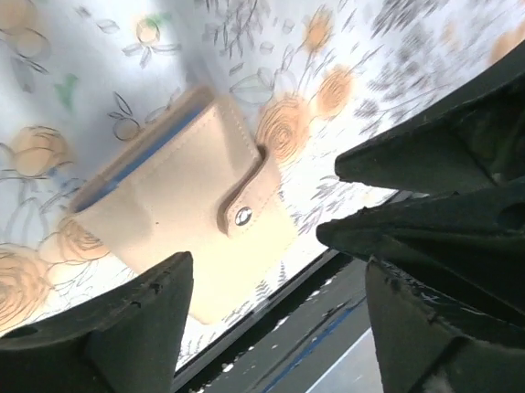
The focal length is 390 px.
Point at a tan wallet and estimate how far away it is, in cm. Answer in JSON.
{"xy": [195, 203], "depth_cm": 17.3}
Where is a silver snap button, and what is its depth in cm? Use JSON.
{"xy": [246, 213], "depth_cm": 19.0}
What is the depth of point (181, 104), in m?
0.165
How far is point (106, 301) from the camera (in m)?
0.095
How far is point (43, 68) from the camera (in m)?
0.126
